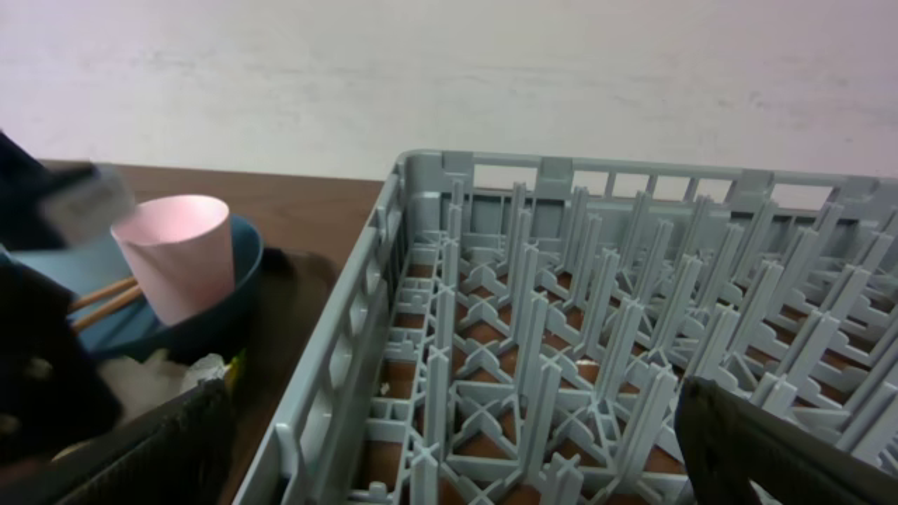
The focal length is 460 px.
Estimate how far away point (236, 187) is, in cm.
58.0
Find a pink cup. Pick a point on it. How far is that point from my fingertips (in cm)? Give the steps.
Where the fingertips would meet: pixel (443, 417), depth ≈ 9.5 cm
Pink cup: pixel (173, 250), depth ≈ 29.5 cm
Ahead = object depth − fingertip depth = 29.5 − 9.5 = 20.0 cm
Right of the fingertips ≈ -17.7 cm
Down from the fingertips ≈ -3.5 cm
Distance = √(ahead² + right² + down²) = √(20.0² + (-17.7)² + (-3.5)²) = 26.9 cm
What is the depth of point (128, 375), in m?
0.263
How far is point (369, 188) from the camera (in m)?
0.585
